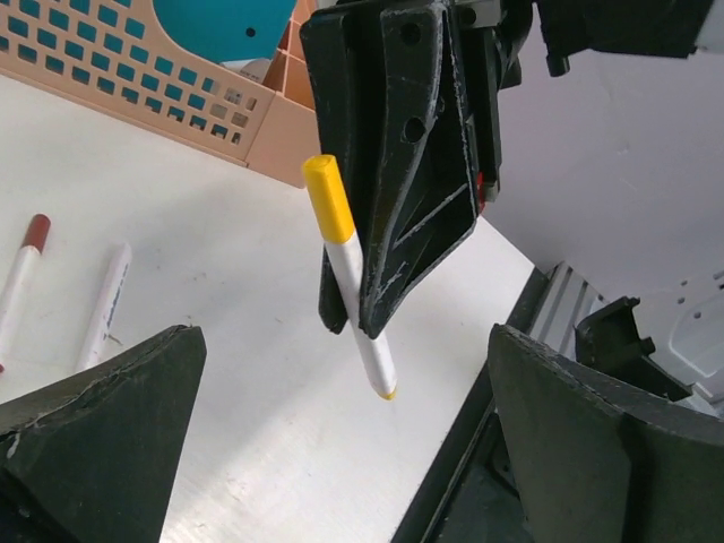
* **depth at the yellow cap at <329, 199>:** 17.3 centimetres.
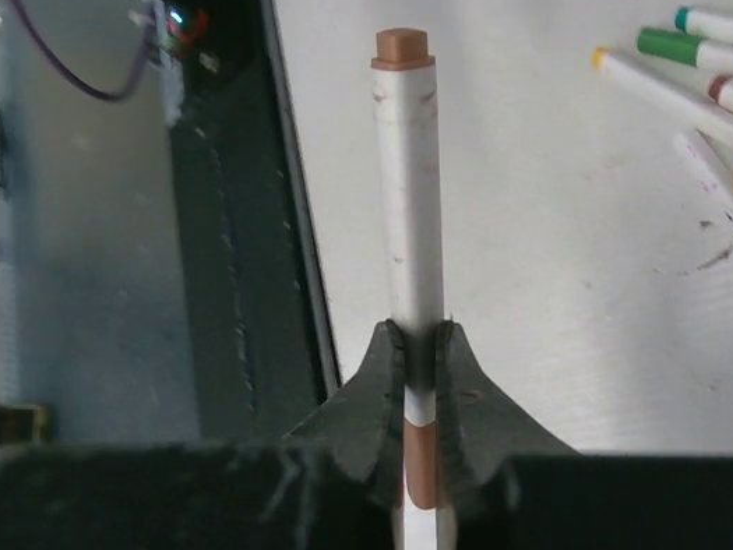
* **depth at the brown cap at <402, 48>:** 11.2 centimetres.
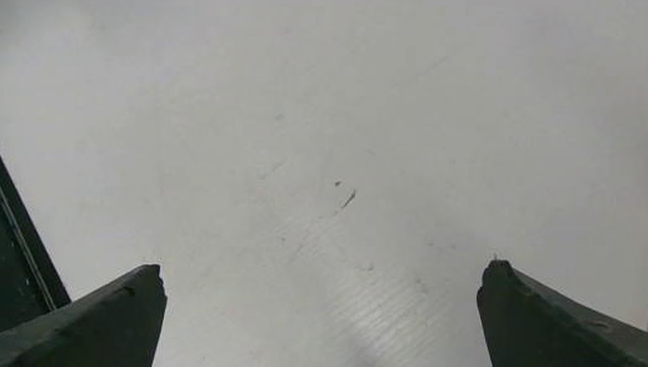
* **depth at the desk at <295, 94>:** 45.9 centimetres.
